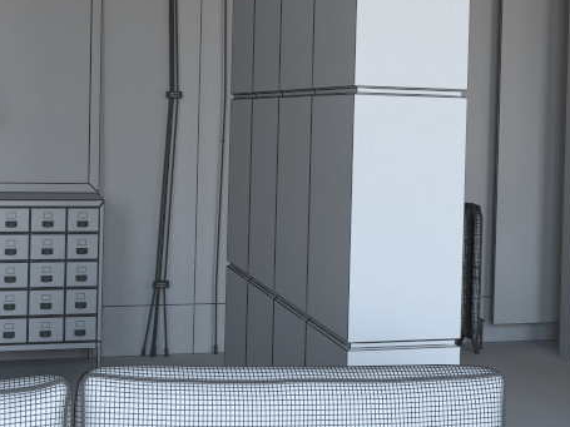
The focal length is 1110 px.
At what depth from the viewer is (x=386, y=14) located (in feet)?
11.5

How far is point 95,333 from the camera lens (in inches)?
250

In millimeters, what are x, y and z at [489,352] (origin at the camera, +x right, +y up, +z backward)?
(1343, -912, -7314)

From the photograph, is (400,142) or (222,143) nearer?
(400,142)

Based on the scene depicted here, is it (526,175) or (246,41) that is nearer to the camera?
(246,41)

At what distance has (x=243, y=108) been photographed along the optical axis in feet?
16.9

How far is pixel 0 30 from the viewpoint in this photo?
665 centimetres

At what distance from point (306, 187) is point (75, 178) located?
9.84 feet

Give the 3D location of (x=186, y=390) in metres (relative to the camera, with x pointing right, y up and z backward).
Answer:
(-0.22, -0.39, -2.51)

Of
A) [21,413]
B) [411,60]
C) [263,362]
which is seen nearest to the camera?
[21,413]

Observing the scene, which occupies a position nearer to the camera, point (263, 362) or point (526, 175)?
point (263, 362)

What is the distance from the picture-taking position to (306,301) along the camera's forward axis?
13.3 ft

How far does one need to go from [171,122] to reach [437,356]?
3655 mm

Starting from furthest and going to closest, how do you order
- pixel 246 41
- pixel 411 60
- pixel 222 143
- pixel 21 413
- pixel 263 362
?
pixel 222 143
pixel 246 41
pixel 263 362
pixel 411 60
pixel 21 413

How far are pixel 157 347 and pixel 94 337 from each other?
829mm

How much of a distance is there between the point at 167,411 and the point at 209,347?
15.5 ft

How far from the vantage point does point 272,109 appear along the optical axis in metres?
4.60

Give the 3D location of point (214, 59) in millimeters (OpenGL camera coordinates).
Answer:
(-444, 977, -7032)

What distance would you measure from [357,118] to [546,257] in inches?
171

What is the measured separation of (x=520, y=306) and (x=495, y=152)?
1060 millimetres

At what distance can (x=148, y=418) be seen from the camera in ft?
8.10

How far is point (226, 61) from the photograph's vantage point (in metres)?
6.99

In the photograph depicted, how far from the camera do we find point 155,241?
7050 mm
